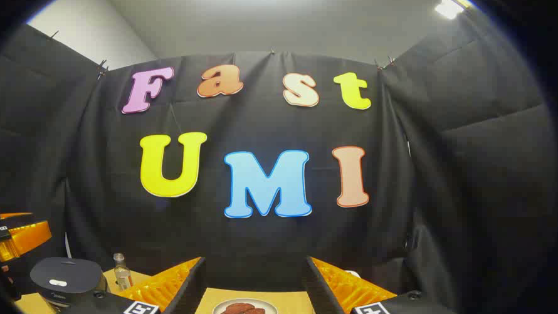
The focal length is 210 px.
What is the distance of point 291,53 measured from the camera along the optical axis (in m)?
1.138

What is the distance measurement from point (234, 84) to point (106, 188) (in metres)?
0.863

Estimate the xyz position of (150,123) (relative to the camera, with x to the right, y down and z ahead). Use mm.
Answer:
(-608, -202, 810)

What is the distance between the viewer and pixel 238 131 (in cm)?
86.7

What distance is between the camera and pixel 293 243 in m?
0.755

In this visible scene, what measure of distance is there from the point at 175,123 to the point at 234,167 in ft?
1.214

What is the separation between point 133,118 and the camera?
2.630ft

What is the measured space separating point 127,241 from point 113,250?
0.387 feet

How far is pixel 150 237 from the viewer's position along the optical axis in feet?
2.205

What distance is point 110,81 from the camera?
2.741 ft

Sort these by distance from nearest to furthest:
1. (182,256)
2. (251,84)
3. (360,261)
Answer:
(182,256), (360,261), (251,84)

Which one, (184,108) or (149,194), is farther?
(184,108)

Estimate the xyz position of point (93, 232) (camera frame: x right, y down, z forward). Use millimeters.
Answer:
(-877, 381, 577)

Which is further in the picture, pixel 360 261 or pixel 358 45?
pixel 358 45

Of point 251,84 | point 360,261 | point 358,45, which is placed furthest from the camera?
point 358,45

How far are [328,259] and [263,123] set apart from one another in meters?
0.747

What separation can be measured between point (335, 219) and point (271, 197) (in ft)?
1.006

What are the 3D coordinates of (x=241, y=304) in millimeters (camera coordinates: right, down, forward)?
(-113, 565, 497)

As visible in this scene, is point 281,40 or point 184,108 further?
point 281,40

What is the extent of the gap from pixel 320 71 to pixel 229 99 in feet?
1.945

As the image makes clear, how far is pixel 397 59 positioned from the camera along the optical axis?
103.2 centimetres

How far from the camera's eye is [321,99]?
3.340ft

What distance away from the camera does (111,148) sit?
738 mm
